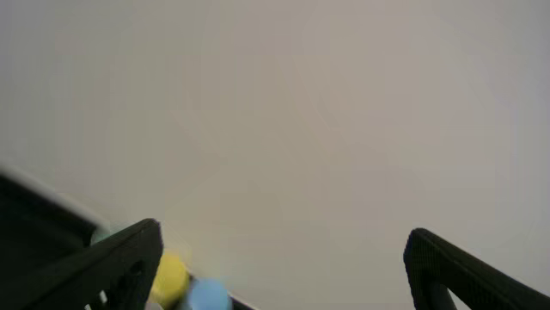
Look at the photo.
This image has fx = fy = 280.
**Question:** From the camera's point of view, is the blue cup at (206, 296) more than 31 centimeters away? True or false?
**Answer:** true

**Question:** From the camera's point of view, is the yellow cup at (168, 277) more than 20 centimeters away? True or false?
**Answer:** true

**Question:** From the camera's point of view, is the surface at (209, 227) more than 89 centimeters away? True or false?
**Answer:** false

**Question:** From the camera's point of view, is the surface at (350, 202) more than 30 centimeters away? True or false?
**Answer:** true

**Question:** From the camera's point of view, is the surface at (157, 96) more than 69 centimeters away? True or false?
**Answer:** false

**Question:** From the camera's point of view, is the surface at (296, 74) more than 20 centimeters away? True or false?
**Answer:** true

